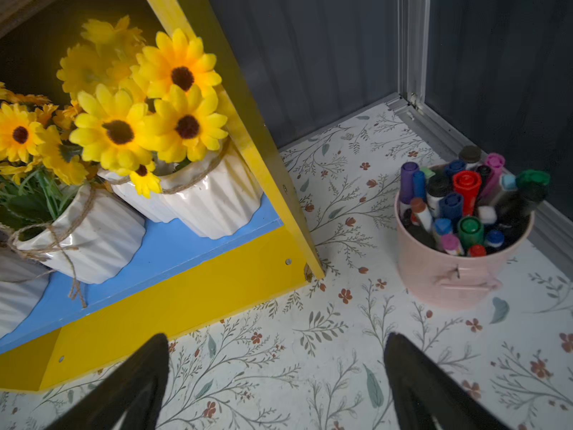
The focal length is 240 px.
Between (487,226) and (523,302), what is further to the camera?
(523,302)

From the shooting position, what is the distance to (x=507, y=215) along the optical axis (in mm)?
186

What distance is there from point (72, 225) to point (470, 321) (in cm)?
40.8

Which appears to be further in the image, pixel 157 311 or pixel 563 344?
pixel 157 311

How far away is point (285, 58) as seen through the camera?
44.5cm

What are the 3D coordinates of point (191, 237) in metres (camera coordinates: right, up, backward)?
(-0.105, -0.023, -0.264)

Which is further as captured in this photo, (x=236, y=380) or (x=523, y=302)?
(x=236, y=380)

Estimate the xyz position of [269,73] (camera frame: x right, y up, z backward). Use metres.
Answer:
(-0.032, 0.253, -0.457)

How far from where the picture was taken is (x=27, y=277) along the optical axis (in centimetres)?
29.4

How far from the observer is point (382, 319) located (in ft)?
0.931

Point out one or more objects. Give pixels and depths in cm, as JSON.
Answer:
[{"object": "end pot", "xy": [209, 201], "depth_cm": 20.5}, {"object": "pink pen cup", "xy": [462, 268], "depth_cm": 19.1}, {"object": "overhanging flowers", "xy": [115, 130], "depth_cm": 11.9}]

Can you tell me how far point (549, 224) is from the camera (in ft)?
0.918

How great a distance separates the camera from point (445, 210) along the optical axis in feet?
0.607

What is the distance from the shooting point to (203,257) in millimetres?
245

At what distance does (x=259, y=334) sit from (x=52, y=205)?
26.4cm

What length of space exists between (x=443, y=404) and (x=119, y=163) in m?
0.154

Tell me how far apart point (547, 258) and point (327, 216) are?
0.826 ft

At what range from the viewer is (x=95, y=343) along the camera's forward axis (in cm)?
40.5
